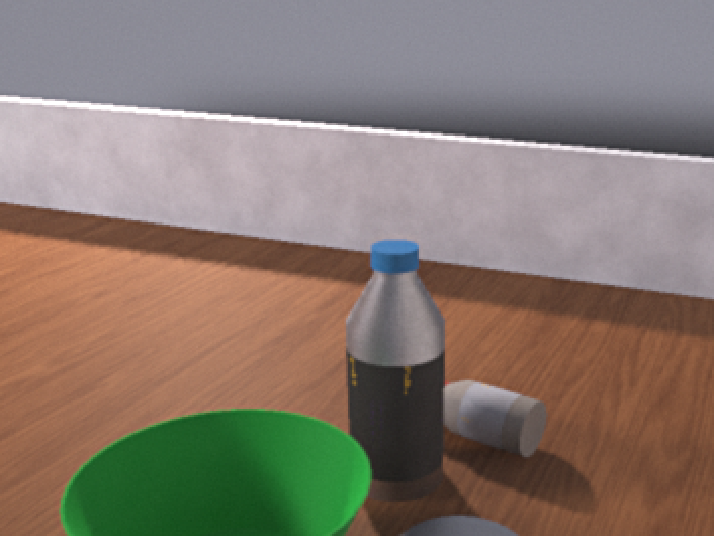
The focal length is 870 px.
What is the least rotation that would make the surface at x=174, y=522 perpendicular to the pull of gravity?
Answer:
63°.
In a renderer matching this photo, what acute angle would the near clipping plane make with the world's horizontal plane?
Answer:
71°.
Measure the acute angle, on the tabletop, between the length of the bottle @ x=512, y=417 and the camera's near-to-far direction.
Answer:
51°.
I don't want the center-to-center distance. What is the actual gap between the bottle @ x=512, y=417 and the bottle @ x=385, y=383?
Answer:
2.5cm.
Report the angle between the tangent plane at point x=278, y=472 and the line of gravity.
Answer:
26°.
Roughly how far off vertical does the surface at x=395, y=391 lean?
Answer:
0°.
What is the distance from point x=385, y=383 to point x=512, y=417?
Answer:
11.5cm.
